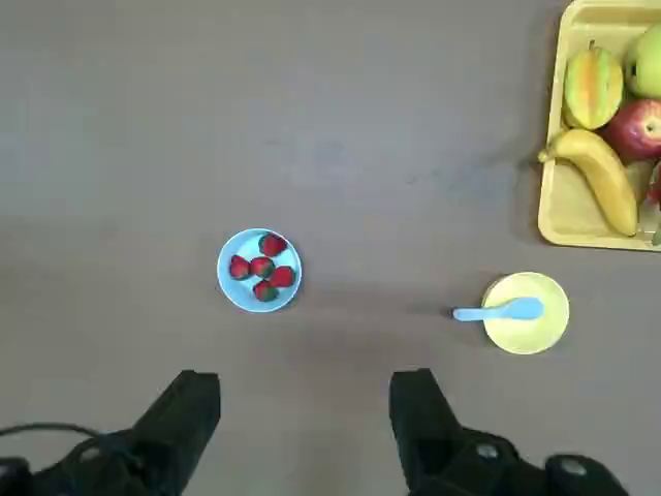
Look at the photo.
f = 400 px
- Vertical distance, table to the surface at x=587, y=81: 52mm
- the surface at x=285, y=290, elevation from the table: 25mm
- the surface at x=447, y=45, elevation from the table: 0mm
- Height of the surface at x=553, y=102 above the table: 29mm
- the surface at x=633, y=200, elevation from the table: 40mm
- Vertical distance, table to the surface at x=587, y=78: 51mm
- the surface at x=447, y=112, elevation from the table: 0mm
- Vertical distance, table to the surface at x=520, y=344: 36mm
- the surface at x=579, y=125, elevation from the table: 39mm
